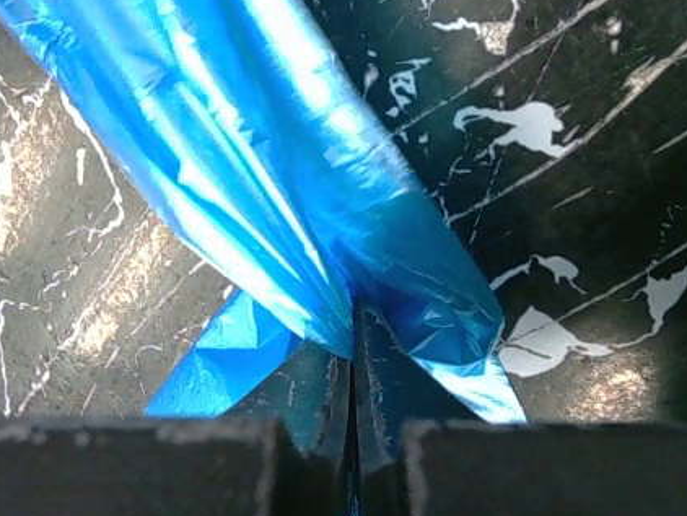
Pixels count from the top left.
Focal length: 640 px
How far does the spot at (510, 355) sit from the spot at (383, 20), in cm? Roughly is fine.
8
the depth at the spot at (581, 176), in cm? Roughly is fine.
12
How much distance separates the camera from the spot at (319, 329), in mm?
119
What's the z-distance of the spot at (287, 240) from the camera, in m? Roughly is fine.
0.12
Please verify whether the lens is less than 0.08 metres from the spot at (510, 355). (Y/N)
N
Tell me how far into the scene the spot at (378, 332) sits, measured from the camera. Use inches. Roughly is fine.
5
